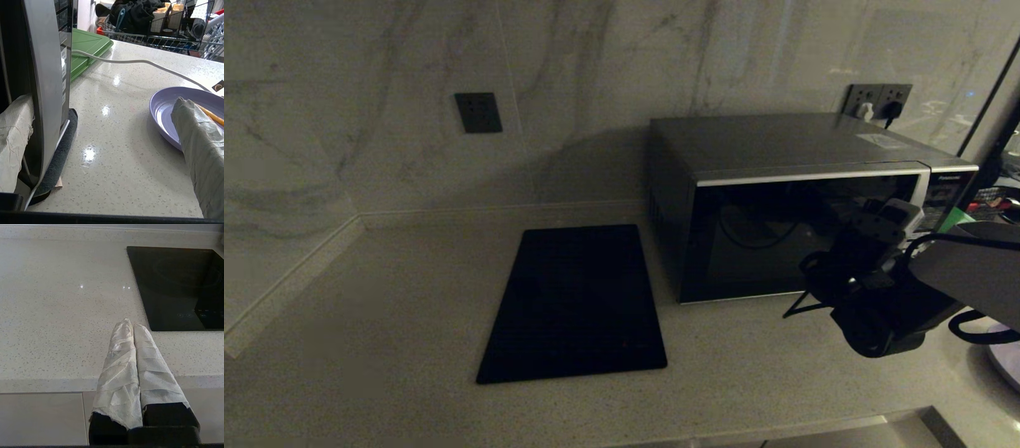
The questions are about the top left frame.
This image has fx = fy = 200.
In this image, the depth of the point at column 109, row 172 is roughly 29 cm.
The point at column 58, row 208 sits 24 cm from the camera.
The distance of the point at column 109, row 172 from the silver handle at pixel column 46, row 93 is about 20 cm.
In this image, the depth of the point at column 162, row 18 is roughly 98 cm.
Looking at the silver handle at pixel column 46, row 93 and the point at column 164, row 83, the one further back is the point at column 164, row 83.
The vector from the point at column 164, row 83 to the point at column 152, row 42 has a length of 59 cm.
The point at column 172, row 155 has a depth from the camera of 34 cm.
